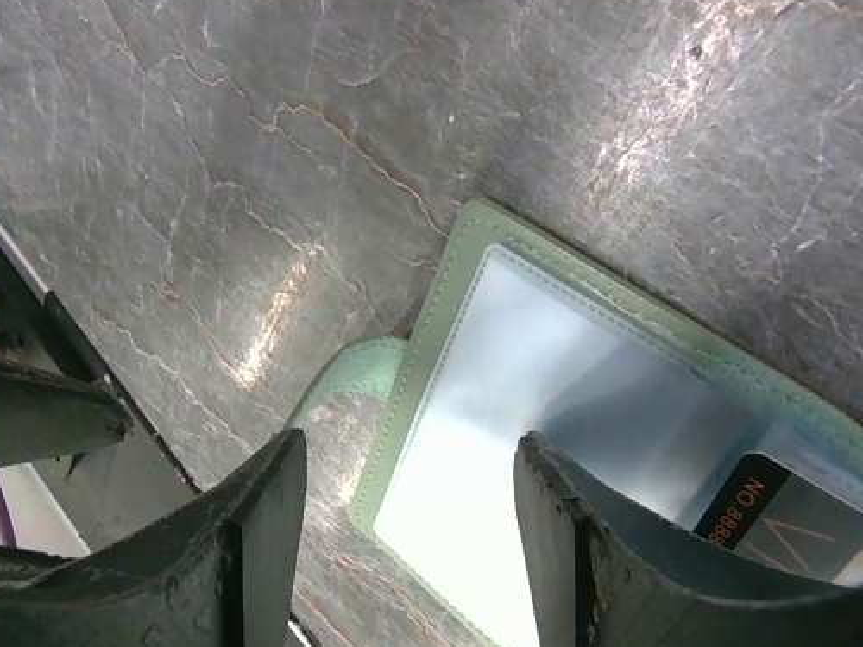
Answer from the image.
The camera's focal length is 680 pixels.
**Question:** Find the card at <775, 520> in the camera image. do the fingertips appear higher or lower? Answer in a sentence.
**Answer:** The fingertips are higher in the camera image.

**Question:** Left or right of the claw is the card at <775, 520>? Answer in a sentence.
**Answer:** To bring the tool in line with the card at <775, 520>, nudge it right.

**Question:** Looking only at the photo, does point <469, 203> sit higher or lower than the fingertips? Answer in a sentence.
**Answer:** In the photo, point <469, 203> appears higher than the fingertips.

